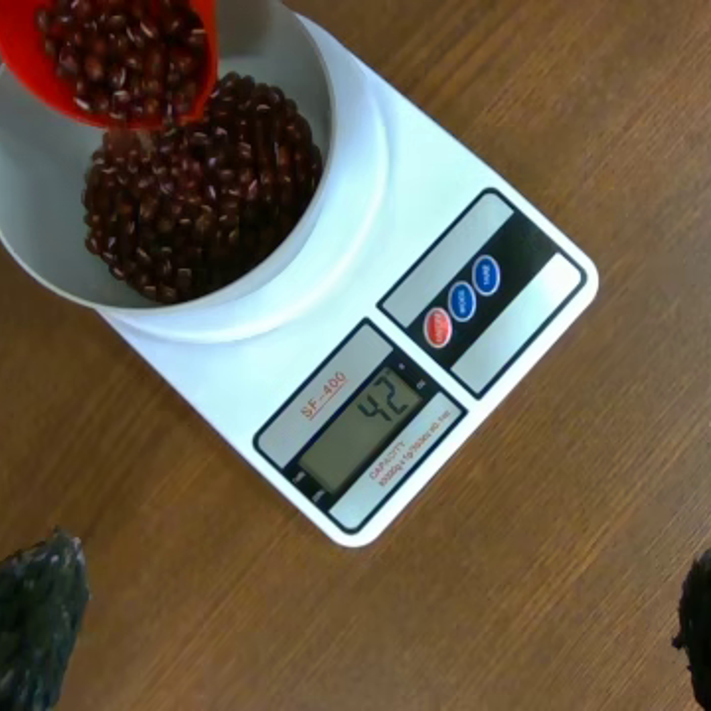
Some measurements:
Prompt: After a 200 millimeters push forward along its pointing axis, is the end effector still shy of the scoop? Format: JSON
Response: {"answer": false}

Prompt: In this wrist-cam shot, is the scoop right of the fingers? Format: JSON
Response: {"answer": false}

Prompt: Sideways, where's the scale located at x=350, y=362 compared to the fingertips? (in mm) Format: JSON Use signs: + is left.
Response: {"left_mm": 17}

